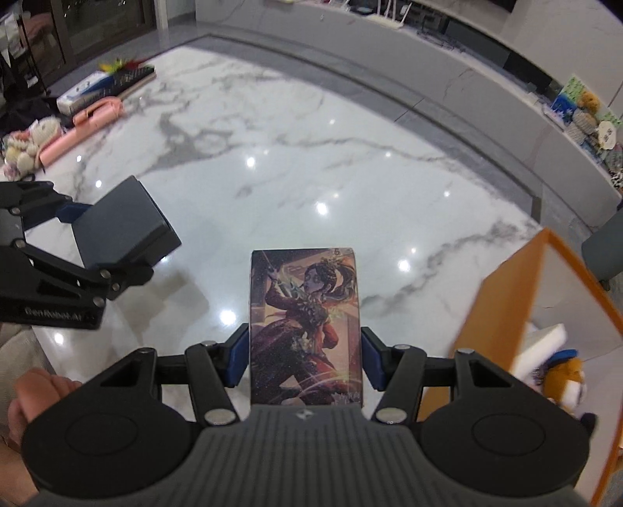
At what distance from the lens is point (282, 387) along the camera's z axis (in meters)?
0.102

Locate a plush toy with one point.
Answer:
(23, 144)

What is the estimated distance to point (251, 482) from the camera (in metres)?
0.035

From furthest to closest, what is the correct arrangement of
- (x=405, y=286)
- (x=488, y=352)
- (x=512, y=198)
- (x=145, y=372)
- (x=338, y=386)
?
(x=512, y=198)
(x=405, y=286)
(x=488, y=352)
(x=338, y=386)
(x=145, y=372)

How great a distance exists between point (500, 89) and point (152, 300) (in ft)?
4.895

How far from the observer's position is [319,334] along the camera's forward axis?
0.110m

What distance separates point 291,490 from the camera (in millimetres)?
33

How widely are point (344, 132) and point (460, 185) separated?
182 millimetres

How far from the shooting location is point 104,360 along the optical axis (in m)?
0.191

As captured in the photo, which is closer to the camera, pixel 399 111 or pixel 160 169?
pixel 160 169

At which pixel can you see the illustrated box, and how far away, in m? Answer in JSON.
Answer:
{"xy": [306, 328], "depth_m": 0.111}

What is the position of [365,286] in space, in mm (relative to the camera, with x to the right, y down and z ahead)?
(53, 27, 256)

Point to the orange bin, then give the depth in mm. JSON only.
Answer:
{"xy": [506, 312], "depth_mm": 183}

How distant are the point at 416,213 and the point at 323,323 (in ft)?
0.793

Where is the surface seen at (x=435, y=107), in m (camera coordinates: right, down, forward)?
(0.653, -0.766, 1.183)

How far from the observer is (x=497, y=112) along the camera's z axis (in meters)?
0.999

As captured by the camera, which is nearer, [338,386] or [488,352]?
[338,386]

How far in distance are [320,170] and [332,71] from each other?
127.5 centimetres

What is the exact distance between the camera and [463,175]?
14.20 inches

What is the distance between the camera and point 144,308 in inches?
8.69
